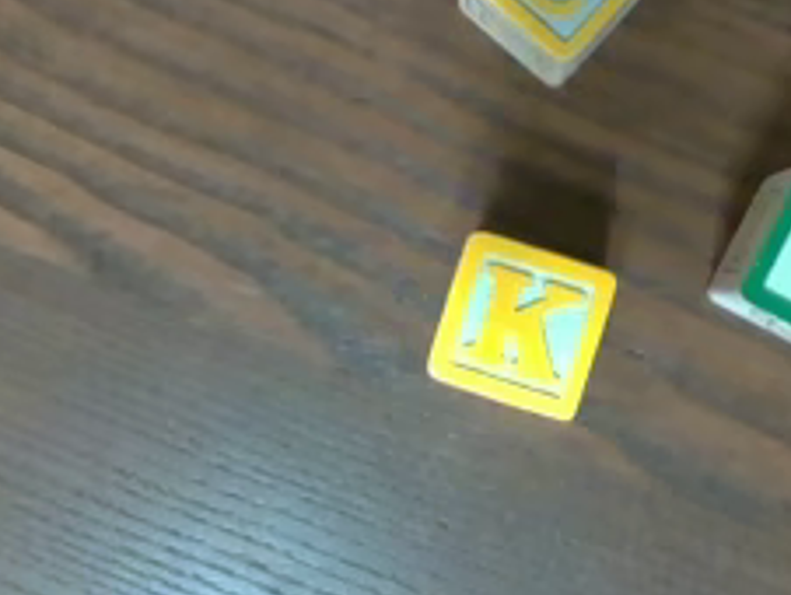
(1) Does a 1 centimeter opening suffice to grasp the yellow cube located at (526, 302) across its width? Yes or no?
Solution: no
